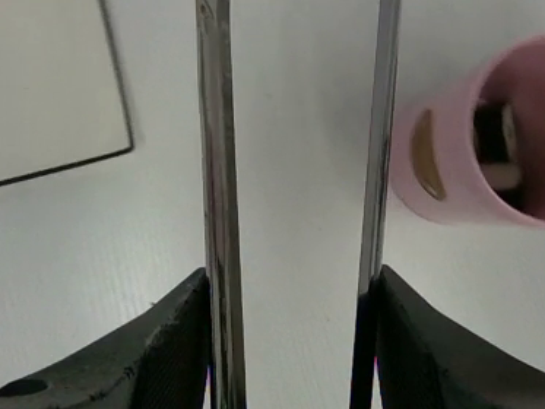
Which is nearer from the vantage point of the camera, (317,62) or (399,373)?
(399,373)

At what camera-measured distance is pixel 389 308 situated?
0.393 ft

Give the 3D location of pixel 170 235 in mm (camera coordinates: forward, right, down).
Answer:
(428, -75, 23)

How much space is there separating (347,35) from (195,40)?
4.59 inches

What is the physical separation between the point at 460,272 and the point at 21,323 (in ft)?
1.091

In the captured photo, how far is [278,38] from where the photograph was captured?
0.438 m

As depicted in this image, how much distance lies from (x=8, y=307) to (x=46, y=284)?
3.1cm

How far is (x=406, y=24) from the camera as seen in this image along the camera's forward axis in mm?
446

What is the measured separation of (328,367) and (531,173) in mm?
207

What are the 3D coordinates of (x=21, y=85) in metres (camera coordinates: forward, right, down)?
(0.418, -0.181, -0.086)

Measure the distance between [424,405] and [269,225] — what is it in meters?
0.347

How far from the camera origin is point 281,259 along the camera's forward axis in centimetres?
43.4

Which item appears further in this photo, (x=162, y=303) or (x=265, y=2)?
(x=265, y=2)

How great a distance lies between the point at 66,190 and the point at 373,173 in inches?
9.02

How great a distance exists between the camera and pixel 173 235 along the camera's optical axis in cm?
42.8

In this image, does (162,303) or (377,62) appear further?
(377,62)

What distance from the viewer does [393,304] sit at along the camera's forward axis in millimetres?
117

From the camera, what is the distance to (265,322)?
1.415 ft

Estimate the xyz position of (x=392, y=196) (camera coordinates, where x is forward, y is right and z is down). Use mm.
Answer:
(441, 93, -6)

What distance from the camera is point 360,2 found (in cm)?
44.4

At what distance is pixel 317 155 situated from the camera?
43.8 centimetres
